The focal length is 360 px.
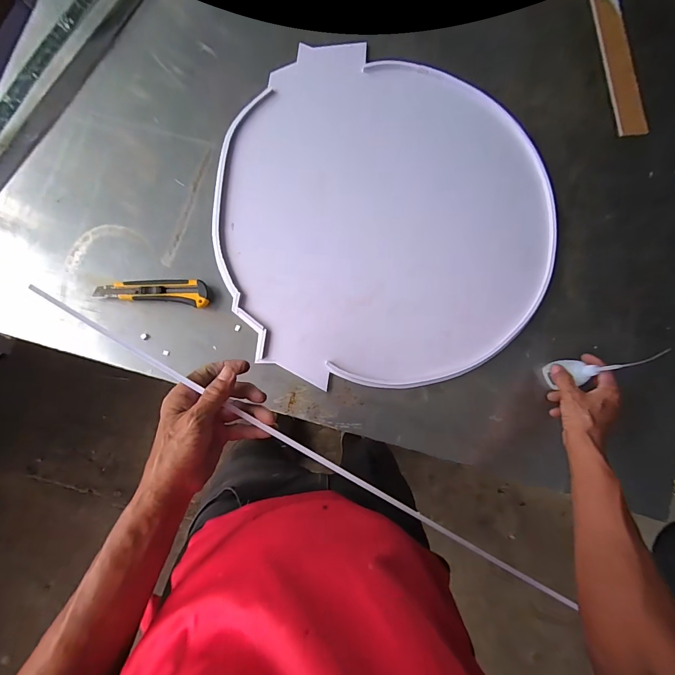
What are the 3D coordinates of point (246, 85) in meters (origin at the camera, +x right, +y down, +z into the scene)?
(-0.151, -0.418, 0.605)

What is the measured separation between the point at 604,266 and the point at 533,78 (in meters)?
0.366

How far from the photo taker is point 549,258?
0.599m

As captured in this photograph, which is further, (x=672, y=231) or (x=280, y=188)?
(x=672, y=231)

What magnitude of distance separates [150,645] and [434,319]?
498 millimetres

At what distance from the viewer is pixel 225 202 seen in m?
0.574

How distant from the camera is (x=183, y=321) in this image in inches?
21.78

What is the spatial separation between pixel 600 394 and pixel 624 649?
28.1cm

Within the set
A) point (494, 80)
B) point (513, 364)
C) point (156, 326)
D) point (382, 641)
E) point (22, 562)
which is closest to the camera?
point (382, 641)

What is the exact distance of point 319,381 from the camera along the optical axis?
0.554 meters

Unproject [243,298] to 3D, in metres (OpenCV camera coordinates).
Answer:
(-0.145, -0.060, 0.559)

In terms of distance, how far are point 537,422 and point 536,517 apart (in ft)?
2.840

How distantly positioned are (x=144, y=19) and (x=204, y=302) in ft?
1.583

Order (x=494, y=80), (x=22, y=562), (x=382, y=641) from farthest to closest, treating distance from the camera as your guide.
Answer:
(x=22, y=562) → (x=494, y=80) → (x=382, y=641)

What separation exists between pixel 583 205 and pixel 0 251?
955 mm

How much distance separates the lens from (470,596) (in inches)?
50.39

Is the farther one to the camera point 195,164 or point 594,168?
point 594,168

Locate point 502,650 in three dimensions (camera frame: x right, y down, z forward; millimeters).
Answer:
(593, 1125, 1308)

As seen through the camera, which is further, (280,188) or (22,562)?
(22,562)

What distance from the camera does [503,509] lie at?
127.9 cm

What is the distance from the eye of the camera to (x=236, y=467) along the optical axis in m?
0.571

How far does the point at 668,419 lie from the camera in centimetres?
58.5

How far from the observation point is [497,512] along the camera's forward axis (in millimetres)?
1283
